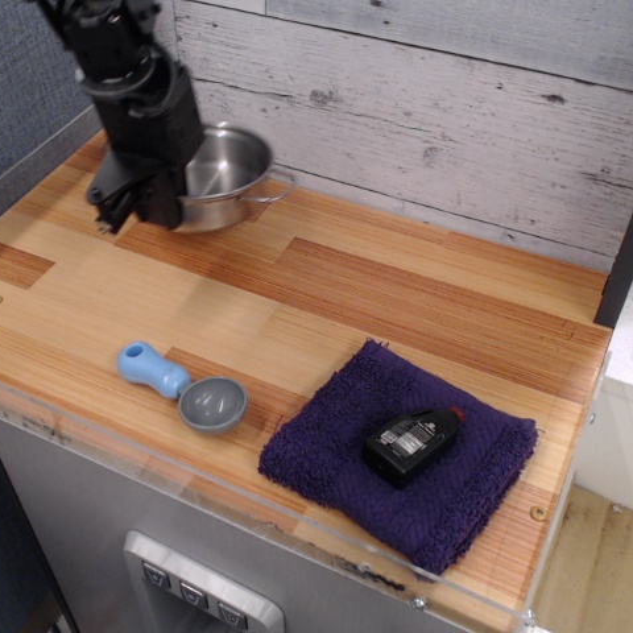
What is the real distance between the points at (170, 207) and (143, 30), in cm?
11.2
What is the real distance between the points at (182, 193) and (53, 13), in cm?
13.4
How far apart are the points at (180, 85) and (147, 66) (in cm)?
1.9
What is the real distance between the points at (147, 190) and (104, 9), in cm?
10.2
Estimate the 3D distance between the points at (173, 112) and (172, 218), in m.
0.085
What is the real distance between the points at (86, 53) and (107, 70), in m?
0.013
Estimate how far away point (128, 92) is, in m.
0.395
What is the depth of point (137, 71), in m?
0.396
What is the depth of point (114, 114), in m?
0.413
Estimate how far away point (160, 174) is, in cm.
44.5
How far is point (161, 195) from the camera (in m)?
0.452
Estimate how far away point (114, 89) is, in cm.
39.4
